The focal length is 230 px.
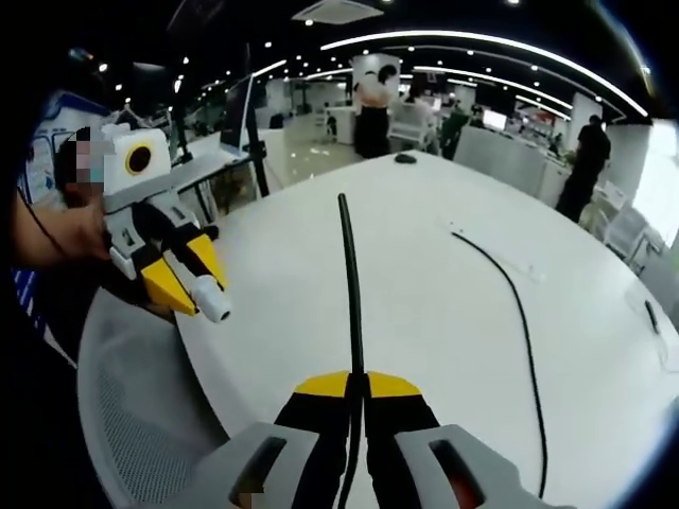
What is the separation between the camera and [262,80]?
12.388 ft

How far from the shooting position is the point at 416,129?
2440 millimetres

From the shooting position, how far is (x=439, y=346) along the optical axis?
11.34 inches

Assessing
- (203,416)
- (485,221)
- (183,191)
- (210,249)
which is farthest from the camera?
(485,221)

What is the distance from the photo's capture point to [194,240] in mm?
143

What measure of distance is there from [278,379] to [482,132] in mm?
1236

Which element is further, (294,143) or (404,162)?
(294,143)

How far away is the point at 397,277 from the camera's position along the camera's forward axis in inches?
15.36

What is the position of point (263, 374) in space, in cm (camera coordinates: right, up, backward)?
(-11.5, -14.9, -25.8)

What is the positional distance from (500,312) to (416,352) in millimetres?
179

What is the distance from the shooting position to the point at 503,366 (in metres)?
0.250

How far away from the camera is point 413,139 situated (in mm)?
2513

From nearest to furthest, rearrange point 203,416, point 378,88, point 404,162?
point 203,416 → point 404,162 → point 378,88

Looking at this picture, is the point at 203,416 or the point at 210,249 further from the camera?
the point at 203,416

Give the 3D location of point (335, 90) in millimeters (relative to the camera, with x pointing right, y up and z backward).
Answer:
(-355, 4395, -4448)

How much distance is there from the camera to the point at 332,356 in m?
0.282

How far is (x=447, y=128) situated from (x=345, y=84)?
396.5 centimetres

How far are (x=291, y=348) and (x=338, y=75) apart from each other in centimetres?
623.5

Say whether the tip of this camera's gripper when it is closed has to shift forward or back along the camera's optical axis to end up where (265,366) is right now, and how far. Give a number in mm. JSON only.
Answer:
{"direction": "forward", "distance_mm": 141}

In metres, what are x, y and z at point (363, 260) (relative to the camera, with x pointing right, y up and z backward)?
(0.026, 0.006, -0.423)

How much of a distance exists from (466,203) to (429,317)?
0.468 meters

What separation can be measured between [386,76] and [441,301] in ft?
9.701

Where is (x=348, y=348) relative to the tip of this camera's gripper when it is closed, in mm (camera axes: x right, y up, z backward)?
(-6, -54, -166)

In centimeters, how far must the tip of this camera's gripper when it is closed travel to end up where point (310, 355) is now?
17.9

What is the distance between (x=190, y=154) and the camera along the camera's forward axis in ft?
3.394

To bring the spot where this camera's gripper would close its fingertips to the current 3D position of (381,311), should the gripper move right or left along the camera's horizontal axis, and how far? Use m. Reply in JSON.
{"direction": "right", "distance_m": 0.045}

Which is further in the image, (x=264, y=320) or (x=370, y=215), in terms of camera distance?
(x=370, y=215)
